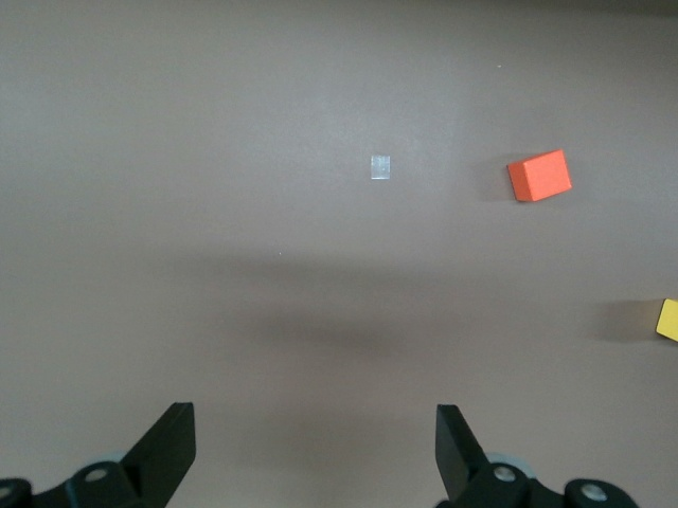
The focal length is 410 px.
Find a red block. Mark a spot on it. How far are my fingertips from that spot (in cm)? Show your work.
Where the fingertips would meet: at (316, 413), depth ≈ 16.4 cm
Red block: at (540, 177), depth ≈ 47.7 cm
Ahead = object depth - fingertip depth = 47.7 - 16.4 = 31.3 cm
Right of the fingertips ≈ 24.2 cm
Down from the fingertips ≈ -15.7 cm
Total distance = √(ahead² + right² + down²) = √(31.3² + 24.2² + (-15.7)²) = 42.6 cm
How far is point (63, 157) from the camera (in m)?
0.518
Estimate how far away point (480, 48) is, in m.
0.496
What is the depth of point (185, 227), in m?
0.533
